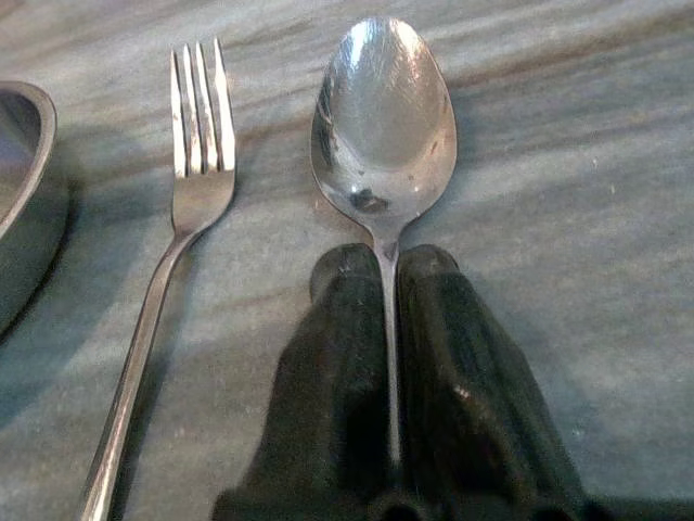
Is pixel [110, 17] farther from the camera than pixel [509, 56], or is it the other way around? Answer: Pixel [110, 17]
What depth would a depth sensor at the camera report for pixel [424, 301], in millimeters? Roughly is fine. Answer: 82 mm
depth of pixel [409, 93]
Answer in millimeters. Roughly is fine. Answer: 116 mm
With pixel [440, 291] as zero, what's the depth of the shiny steel spoon seen at [382, 124], in millimeters? Roughly is fine. Answer: 32 mm
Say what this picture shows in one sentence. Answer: A metal fork and a metal spoon lie on a grey streaked surface, with dark gripper fingers on either side of the spoon's handle.
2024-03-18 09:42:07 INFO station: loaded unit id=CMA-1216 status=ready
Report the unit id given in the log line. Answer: CMA-1216
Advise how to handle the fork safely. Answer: Grip it by the handle and keep clear of the pointed tines.
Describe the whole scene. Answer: A fork and a shiny spoon lie on a grey surface with streaky markings, both with their handles pointing toward the bottom of the view. Two dark gripper fingers are on either side of the spoon's handle. Part of a rounded metal container shows at the left edge.
